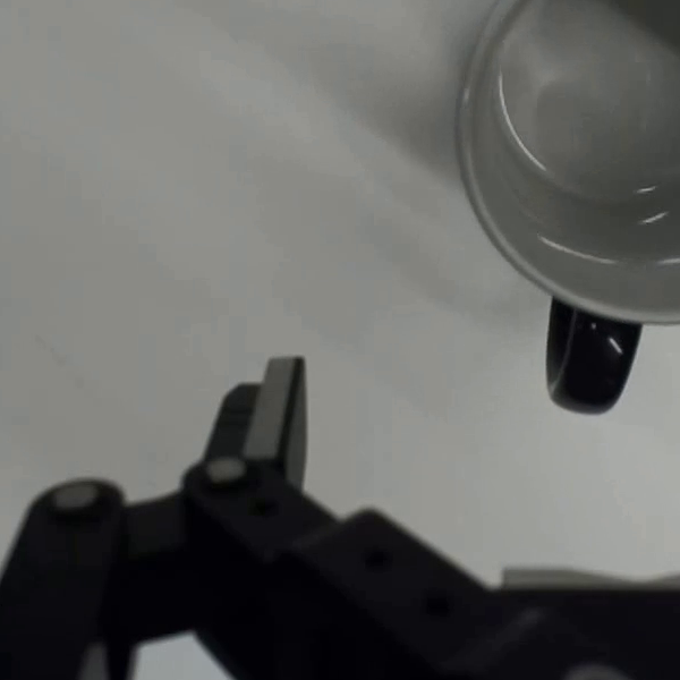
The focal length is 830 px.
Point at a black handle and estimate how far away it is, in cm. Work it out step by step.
Position in the image: (593, 341)
Edges: (548, 350), (628, 374)
Apparent size = √((628 − 548)² + (374 − 350)²) = 84 px
Real size ≈ 2.2 cm
Distance = focal length × real size / apparent size = 830 × 2.2 / 84 = 21.7 cm
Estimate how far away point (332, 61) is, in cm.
26.8
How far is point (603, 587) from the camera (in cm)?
9.7
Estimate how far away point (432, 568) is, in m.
0.089
